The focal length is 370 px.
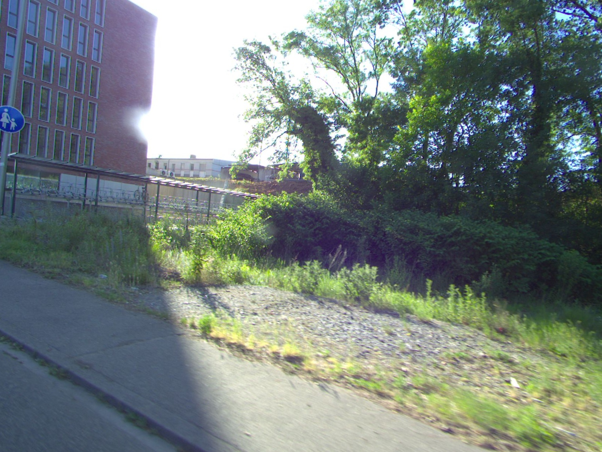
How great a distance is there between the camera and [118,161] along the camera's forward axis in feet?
132

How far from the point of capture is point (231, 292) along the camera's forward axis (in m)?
8.30

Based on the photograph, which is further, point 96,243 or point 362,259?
point 362,259

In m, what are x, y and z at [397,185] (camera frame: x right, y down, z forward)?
(6.25, -2.50, 23.86)

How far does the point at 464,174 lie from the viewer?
20.4 metres

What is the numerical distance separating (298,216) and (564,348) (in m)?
15.2

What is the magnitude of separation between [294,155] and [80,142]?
74.8ft

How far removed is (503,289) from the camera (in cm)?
1449

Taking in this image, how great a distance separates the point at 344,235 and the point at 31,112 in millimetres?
31087

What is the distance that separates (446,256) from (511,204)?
232 inches

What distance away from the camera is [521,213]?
71.8 ft

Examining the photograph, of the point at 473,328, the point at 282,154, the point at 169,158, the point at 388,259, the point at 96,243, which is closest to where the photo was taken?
the point at 473,328

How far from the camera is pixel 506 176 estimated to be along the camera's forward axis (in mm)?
20510

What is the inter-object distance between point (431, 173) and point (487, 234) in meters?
7.58

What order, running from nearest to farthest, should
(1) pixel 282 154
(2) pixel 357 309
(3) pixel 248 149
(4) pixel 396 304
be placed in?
(2) pixel 357 309 → (4) pixel 396 304 → (1) pixel 282 154 → (3) pixel 248 149

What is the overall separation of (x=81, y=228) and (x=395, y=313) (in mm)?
9851

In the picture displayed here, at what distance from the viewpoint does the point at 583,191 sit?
1990 centimetres

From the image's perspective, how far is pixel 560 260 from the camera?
1506 cm

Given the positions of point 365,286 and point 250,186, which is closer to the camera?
point 365,286

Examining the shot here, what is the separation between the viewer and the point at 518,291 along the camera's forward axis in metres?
16.7

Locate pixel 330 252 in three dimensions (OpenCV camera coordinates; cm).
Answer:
(176, 153, 2182)

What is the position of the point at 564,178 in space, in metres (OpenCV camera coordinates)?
(14.59, -2.50, 20.35)

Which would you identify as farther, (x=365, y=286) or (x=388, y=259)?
(x=388, y=259)
